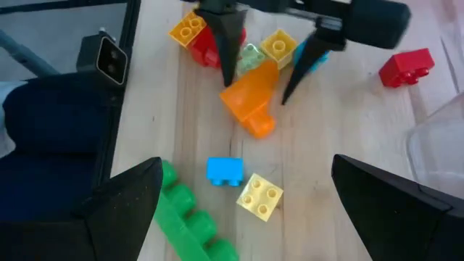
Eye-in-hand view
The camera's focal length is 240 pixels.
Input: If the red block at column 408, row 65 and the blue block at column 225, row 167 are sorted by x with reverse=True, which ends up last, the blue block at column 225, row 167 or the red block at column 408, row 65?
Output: the blue block
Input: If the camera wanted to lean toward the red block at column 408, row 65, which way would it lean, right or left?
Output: right
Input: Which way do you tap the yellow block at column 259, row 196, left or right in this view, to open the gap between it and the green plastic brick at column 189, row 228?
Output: right
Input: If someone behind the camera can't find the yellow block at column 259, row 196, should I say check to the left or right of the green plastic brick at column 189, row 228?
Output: right
